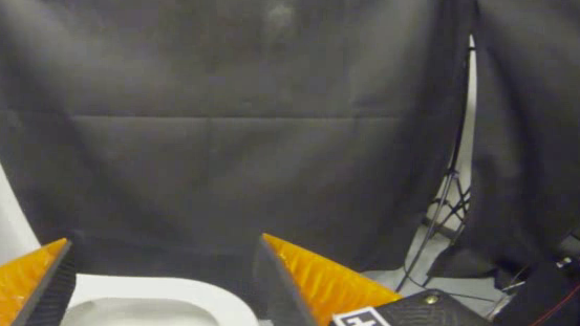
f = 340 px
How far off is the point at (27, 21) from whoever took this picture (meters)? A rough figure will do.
0.57 m

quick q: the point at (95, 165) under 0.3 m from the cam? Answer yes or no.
no

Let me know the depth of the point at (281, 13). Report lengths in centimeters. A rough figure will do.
73 cm

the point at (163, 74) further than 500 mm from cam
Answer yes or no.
yes

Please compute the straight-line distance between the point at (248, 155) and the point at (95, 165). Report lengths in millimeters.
373 mm

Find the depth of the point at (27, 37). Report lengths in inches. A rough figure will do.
23 in

